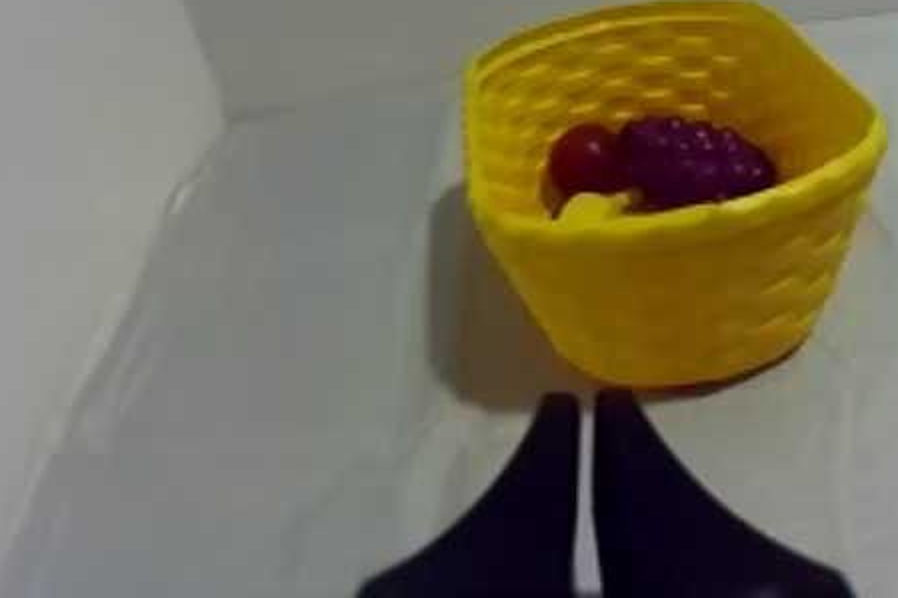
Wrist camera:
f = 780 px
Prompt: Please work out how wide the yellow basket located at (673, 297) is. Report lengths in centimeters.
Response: Around 16 cm, I'd say.

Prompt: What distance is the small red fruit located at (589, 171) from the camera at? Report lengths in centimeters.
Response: Close to 47 cm.

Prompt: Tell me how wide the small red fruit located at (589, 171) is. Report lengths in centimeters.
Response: Around 4 cm, I'd say.

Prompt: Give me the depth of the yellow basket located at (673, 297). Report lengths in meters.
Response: Somewhere near 0.31 m.

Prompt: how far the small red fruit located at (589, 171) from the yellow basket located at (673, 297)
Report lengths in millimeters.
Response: Best guess: 173 mm.

